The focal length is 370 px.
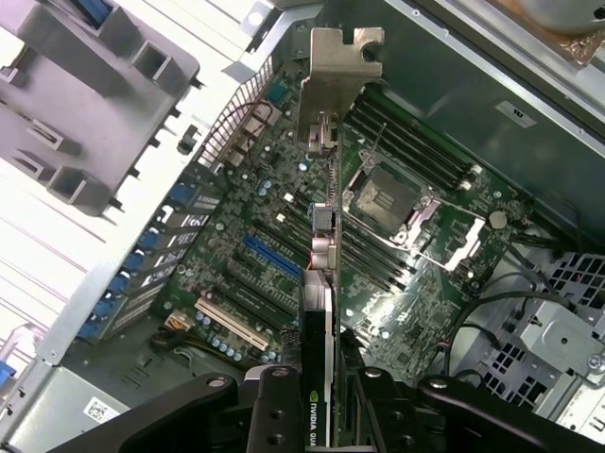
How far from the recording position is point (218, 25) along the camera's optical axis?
0.408 metres

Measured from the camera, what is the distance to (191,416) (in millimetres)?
90

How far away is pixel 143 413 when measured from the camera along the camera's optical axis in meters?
0.086

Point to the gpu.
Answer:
(321, 275)

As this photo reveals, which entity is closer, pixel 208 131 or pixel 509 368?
pixel 208 131

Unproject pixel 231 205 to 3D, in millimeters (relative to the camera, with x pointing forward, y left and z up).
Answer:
(392, 74, 27)

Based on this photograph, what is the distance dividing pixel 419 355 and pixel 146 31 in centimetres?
46.0

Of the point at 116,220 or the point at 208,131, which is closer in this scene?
the point at 208,131

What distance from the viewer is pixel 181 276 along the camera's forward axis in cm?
39.2

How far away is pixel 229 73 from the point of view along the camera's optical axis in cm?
24.2

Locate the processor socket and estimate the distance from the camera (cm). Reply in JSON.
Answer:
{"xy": [388, 204], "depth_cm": 39.5}

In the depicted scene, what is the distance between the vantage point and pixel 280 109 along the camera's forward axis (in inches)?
15.27

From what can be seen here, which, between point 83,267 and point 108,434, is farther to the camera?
point 83,267

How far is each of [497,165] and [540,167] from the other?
0.052 metres

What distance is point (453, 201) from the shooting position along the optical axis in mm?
396

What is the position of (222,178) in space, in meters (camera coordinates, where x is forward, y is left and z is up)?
(0.374, 0.079, 0.052)

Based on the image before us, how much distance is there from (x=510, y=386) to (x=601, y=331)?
97 mm

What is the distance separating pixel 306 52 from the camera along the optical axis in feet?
1.075

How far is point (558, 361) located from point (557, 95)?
226 mm
